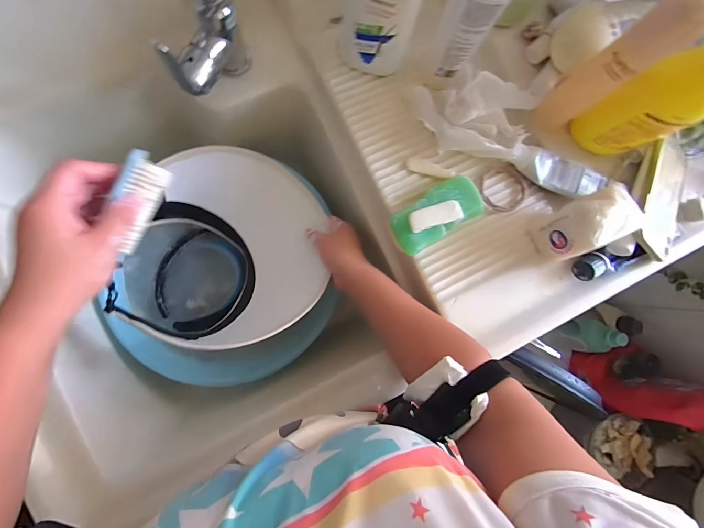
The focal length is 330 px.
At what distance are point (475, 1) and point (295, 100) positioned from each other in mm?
245

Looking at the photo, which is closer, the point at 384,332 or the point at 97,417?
the point at 384,332

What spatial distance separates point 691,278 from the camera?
99.7 cm

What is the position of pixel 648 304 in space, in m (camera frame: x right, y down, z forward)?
(1.051, 0.144, 1.160)

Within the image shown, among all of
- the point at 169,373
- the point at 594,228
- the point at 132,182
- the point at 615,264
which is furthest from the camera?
the point at 169,373

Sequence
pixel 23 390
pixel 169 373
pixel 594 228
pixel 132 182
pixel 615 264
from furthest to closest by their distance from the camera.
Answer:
1. pixel 169 373
2. pixel 615 264
3. pixel 594 228
4. pixel 132 182
5. pixel 23 390

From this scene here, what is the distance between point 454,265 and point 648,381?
126.1 centimetres

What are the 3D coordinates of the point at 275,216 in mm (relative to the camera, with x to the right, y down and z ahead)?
(-111, -68, 472)

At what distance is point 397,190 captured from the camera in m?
0.391

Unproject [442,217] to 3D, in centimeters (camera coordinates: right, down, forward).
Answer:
(10.0, -5.2, 36.4)

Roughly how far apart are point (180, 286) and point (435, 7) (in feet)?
1.591

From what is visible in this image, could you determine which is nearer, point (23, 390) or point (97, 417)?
point (23, 390)

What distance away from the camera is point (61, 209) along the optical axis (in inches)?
9.13

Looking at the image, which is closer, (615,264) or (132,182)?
(132,182)

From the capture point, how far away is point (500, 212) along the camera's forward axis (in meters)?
0.391

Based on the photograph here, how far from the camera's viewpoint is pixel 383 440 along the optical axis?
219 mm

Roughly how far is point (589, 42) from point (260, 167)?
0.411m

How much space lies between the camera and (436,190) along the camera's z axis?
0.371m

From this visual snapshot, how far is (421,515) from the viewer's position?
0.174 meters

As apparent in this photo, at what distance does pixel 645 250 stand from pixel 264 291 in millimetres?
490

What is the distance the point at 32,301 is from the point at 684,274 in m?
1.475

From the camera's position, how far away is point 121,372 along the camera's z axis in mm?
462

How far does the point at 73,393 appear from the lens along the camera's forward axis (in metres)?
0.416
